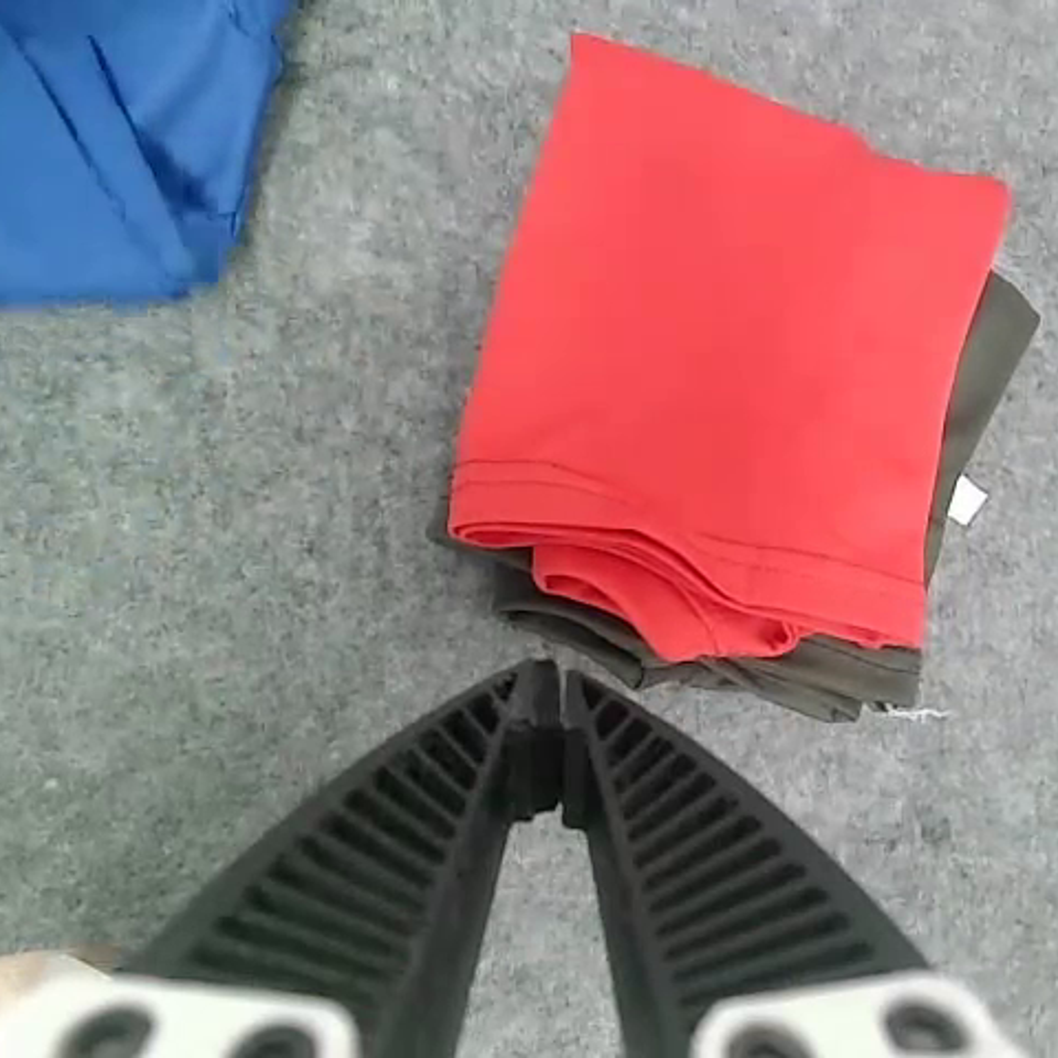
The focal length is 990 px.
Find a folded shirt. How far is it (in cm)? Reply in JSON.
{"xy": [726, 417], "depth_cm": 28.4}
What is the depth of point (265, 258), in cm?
28.2
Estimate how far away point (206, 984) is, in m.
0.07
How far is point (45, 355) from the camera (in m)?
0.26
